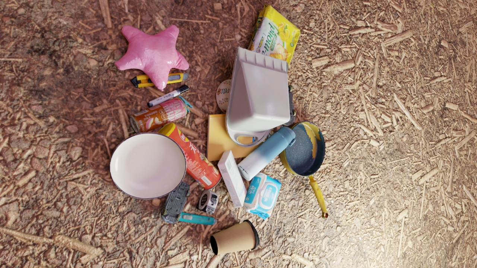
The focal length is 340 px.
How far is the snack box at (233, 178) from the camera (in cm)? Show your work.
Edge pixels: (223, 153), (243, 205)
Real size across the view ≈ 16.9 cm
Apparent size = sqrt((243 - 223)^2 + (205 - 153)^2) = 56 px
Distance from the camera = focal length * real size / apparent size = 340 * 16.9 / 56 = 102.6 cm
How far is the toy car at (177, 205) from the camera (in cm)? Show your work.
Edge pixels: (184, 181), (166, 222)
Real size across the view ≈ 12.4 cm
Apparent size = sqrt((184 - 166)^2 + (222 - 181)^2) = 45 px
Distance from the camera = focal length * real size / apparent size = 340 * 12.4 / 45 = 93.7 cm
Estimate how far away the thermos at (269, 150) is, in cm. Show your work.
Edge pixels: (241, 175), (292, 130)
Real size across the view ≈ 22.1 cm
Apparent size = sqrt((292 - 241)^2 + (175 - 130)^2) = 68 px
Distance from the camera = focal length * real size / apparent size = 340 * 22.1 / 68 = 110.5 cm
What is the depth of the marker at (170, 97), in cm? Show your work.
Edge pixels: (147, 106), (188, 86)
Real size across the view ≈ 12.6 cm
Apparent size = sqrt((188 - 147)^2 + (106 - 86)^2) = 46 px
Distance from the camera = focal length * real size / apparent size = 340 * 12.6 / 46 = 93.1 cm
